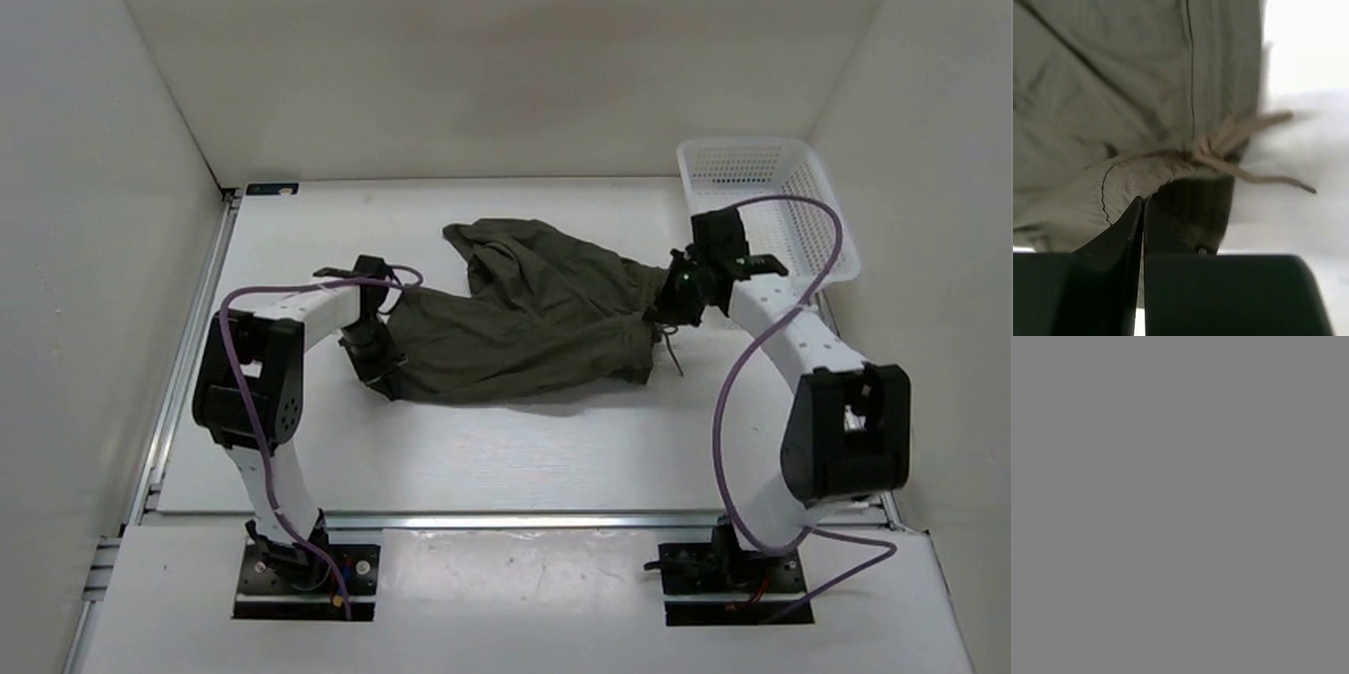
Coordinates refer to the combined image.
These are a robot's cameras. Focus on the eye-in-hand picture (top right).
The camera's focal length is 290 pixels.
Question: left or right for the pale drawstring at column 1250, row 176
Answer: right

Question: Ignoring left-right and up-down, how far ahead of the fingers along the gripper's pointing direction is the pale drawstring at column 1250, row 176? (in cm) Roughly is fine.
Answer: 6

